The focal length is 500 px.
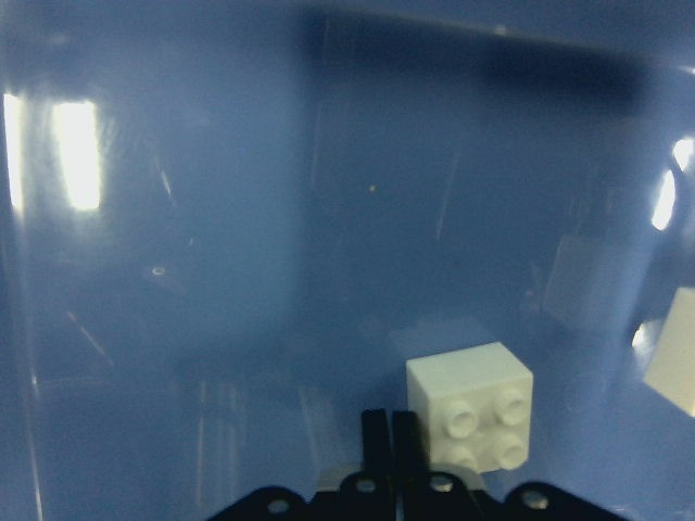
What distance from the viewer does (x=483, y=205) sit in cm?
14.7

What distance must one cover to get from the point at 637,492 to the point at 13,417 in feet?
0.753

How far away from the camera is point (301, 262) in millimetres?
139

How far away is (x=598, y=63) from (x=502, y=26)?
1.27 inches

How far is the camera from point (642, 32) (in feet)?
0.456

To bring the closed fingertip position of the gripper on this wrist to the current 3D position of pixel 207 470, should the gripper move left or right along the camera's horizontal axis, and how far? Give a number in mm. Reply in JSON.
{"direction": "left", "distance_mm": 56}

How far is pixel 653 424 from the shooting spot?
0.648 ft

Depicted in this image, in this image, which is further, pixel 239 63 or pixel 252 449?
pixel 252 449

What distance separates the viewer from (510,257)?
0.509ft

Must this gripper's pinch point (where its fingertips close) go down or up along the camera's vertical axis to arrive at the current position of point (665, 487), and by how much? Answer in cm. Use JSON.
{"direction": "down", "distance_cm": 3.9}

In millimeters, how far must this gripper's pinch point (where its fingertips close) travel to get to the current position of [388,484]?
46

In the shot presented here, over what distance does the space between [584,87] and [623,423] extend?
129 millimetres

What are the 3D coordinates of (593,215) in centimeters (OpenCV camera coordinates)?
(7.6, -1.5, 15.7)

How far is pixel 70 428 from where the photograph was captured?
0.457 ft

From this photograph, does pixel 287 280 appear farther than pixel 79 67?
Yes

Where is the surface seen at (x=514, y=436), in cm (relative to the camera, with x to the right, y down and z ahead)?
(4.9, 5.2, 15.0)

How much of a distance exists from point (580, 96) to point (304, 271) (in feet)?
0.302

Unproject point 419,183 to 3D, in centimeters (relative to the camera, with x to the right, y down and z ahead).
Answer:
(1.9, -2.2, 14.0)

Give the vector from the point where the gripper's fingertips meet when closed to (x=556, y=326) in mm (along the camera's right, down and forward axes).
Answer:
(56, -36, 8)

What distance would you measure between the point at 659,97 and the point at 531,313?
75mm

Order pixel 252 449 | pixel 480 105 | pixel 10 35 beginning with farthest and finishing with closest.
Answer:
pixel 252 449 → pixel 480 105 → pixel 10 35

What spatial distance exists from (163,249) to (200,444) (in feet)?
0.205

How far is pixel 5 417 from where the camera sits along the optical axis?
0.419 feet

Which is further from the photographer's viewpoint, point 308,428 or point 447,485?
point 308,428

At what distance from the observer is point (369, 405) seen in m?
0.161

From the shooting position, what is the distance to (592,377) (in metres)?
0.180

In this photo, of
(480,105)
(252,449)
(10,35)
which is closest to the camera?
(10,35)
